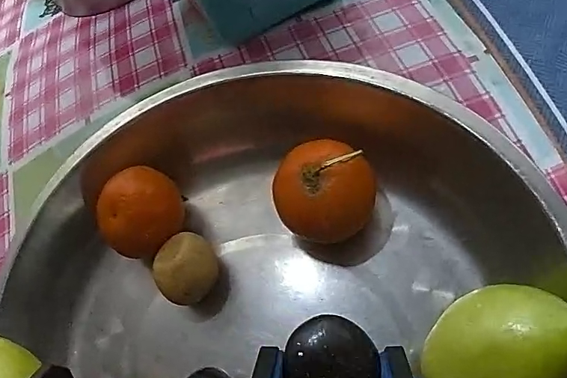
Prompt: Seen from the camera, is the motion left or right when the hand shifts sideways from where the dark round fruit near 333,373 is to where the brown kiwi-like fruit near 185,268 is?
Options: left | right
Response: left

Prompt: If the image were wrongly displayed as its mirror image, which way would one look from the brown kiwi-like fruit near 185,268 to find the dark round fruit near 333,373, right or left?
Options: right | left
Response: left

